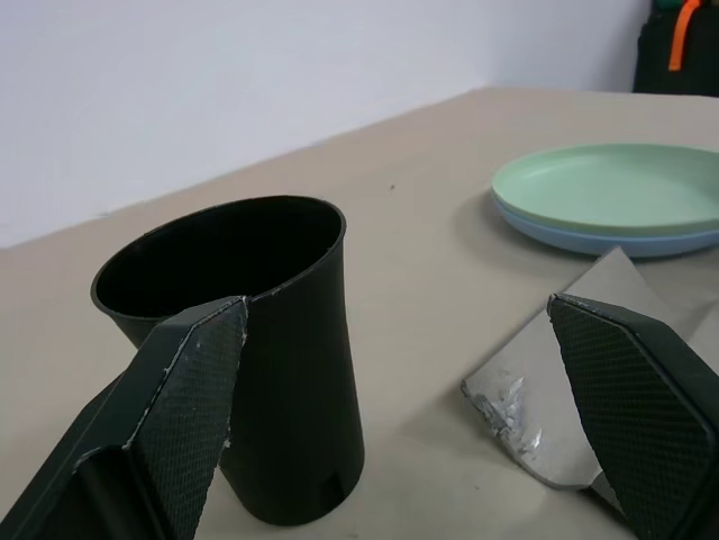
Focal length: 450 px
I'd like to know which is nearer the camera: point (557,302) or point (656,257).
Closer: point (557,302)
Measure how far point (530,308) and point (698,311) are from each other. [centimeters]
Approximately 9.0 cm.
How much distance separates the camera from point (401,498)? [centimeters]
Somewhere near 18.8 cm.
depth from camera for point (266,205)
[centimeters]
Estimated at 19.0 cm.
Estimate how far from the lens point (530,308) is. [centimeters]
It's 27.8 cm away.
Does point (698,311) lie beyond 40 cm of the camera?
no
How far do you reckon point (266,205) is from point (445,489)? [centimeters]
It comes to 14.3 cm.
